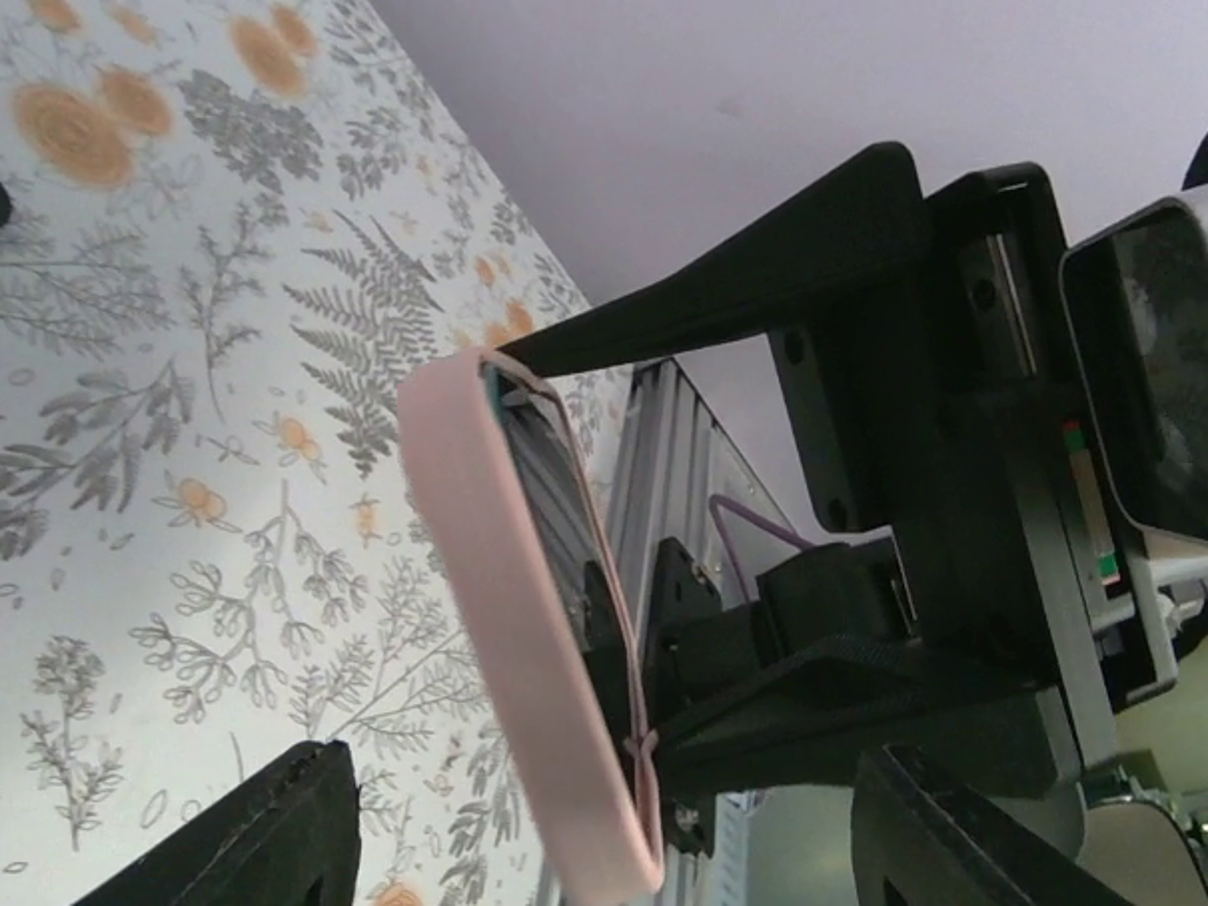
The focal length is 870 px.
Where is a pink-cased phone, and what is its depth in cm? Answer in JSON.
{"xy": [598, 823], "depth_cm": 10.3}
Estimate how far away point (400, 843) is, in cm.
30.8
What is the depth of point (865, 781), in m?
0.089
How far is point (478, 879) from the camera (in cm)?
33.3
